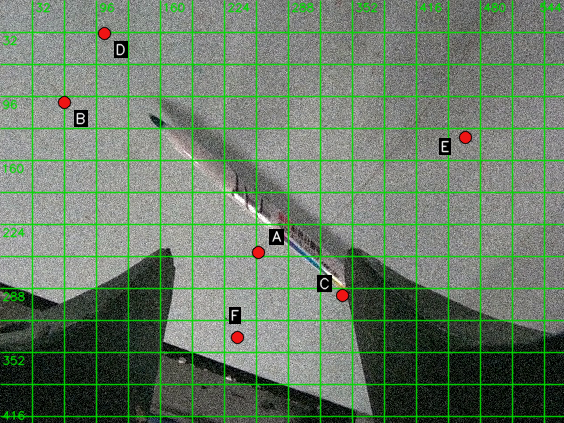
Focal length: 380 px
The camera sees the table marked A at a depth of 7.5 inches.
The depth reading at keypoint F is 8.6 inches.
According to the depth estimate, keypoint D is 5.4 inches from the camera.
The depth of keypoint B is 5.8 inches.
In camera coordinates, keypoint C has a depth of 8.2 inches.
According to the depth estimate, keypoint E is 6.6 inches from the camera.
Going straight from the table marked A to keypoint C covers 2.1 inches.
